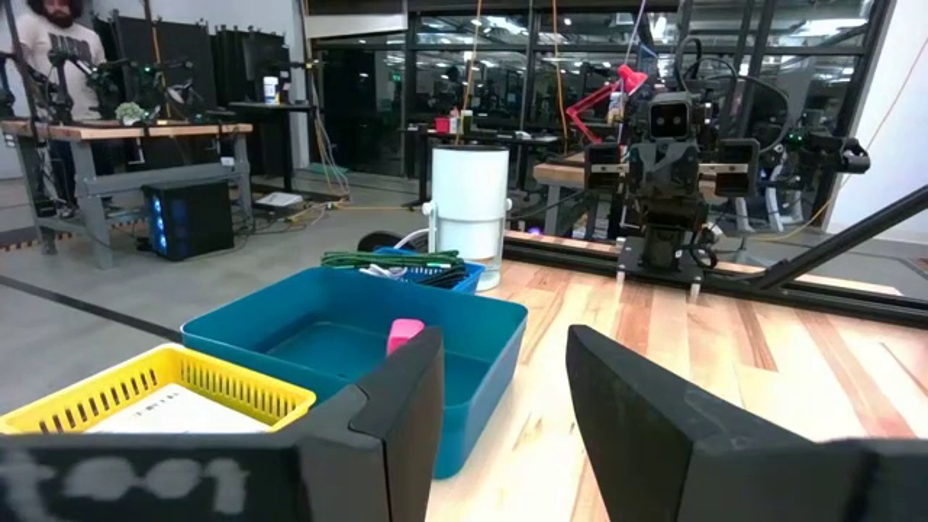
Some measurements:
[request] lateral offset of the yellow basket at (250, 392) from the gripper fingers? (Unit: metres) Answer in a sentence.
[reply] Laterally, the yellow basket lies away from the gripper tips by 0.169 m to the left.
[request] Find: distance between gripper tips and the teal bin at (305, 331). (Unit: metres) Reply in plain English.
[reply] Straight-line range from the fingertips to the teal bin: 0.448 m.
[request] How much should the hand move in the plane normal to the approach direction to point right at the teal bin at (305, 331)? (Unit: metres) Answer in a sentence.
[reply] The in-plane displacement from the gripper axis to the teal bin at (305, 331) amounts to 0.189 m to the left and 0.187 m down.
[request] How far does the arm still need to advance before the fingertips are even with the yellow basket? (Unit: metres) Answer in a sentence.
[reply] Looking down the gripper's axis, the fingertips are behind the yellow basket by 0.192 m.
